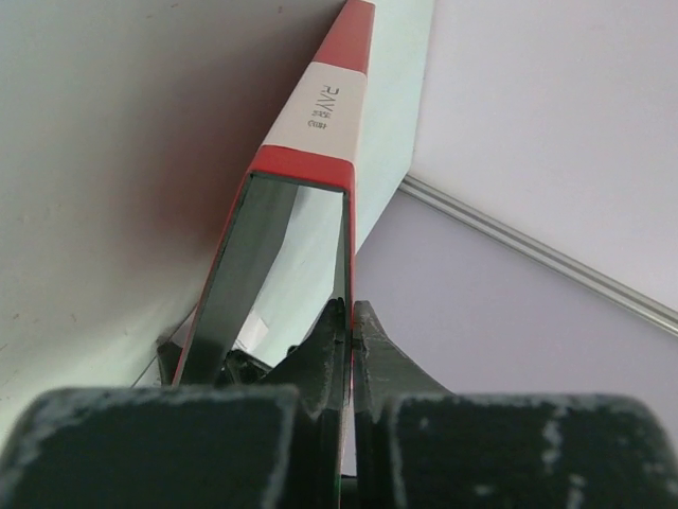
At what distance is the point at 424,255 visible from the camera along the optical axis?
0.886 metres

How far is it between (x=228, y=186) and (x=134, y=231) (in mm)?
83

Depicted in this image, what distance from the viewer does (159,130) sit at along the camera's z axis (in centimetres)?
23.6

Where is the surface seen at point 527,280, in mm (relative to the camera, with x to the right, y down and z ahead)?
(359, 50, 854)

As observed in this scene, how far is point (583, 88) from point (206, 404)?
22.34 inches

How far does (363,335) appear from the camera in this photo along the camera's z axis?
11.1 centimetres

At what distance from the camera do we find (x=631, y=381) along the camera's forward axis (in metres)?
0.780

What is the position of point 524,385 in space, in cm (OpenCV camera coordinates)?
(33.0, 23.2, 79.3)

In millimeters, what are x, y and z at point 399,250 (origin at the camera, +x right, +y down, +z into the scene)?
(120, -7, 892)

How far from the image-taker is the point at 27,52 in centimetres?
16.0

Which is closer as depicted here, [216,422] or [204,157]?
[216,422]

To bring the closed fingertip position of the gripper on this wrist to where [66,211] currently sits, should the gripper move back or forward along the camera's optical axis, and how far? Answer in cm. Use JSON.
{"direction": "forward", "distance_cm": 6.0}

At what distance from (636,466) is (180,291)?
1.102ft

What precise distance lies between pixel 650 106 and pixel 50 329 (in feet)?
1.829

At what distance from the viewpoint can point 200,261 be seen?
0.342 m

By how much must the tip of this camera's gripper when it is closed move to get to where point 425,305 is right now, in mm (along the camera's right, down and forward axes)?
(159, 78, 704)

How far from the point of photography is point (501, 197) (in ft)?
2.543

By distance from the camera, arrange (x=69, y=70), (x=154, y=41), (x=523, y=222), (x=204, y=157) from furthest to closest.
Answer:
(x=523, y=222)
(x=204, y=157)
(x=154, y=41)
(x=69, y=70)

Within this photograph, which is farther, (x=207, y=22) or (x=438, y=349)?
(x=438, y=349)

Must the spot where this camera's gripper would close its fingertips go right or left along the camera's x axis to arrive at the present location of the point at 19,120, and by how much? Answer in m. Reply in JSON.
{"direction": "left", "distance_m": 0.120}

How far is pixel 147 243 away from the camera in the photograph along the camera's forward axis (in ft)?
0.899

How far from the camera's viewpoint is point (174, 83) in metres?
0.228

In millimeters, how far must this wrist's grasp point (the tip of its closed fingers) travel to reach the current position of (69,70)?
142

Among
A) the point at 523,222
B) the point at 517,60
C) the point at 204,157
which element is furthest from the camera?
the point at 523,222

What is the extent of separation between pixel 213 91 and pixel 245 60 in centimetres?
2.9

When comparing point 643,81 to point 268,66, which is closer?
point 268,66

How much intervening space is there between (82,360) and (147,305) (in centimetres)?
5.1
